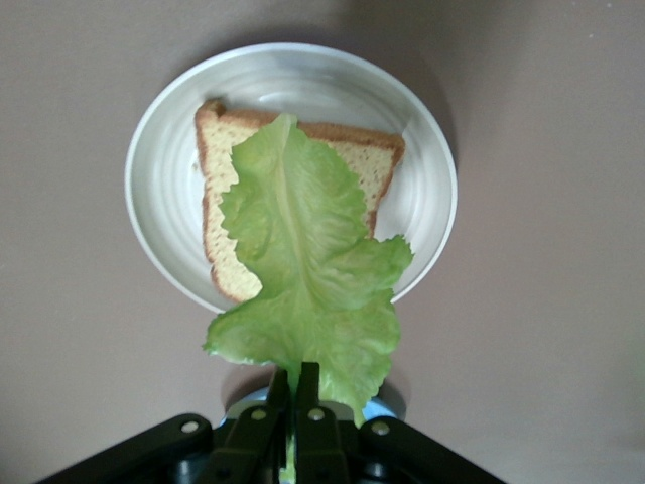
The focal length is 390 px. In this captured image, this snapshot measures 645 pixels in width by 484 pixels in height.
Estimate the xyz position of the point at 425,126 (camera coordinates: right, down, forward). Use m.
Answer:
(0.055, -0.063, 0.211)

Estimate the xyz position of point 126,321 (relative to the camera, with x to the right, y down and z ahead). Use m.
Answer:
(-0.172, 0.067, 0.335)

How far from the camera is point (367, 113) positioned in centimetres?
22.0

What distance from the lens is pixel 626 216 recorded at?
0.273 m

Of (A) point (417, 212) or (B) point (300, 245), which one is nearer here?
(B) point (300, 245)

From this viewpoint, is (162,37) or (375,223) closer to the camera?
(162,37)

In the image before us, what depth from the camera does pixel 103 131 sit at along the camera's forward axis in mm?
234

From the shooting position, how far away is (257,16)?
0.198 m

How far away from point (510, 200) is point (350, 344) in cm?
17.5

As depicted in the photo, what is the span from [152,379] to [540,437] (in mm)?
447

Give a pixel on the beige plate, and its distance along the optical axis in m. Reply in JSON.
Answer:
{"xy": [171, 182], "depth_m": 0.240}

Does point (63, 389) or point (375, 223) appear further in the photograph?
point (63, 389)

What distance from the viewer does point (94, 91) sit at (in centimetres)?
22.0

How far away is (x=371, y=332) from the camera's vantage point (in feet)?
0.500

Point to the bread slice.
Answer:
[215, 222]

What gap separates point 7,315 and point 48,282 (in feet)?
0.207

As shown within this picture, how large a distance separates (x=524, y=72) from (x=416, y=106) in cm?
6.9

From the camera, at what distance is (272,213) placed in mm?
145

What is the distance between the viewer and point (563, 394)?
0.409 meters

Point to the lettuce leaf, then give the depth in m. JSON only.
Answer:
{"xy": [307, 272], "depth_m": 0.146}
